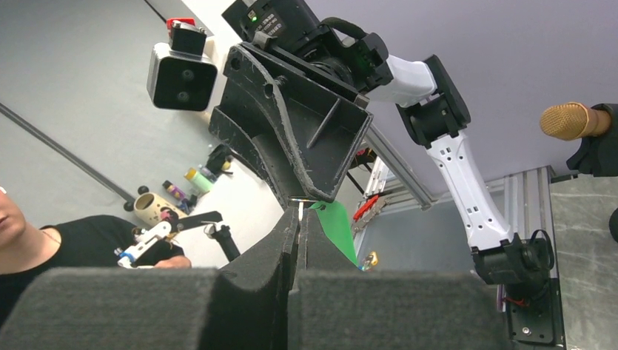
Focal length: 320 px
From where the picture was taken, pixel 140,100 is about nine feet away.
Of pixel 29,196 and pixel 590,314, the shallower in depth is pixel 590,314.
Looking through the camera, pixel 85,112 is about eight feet away.
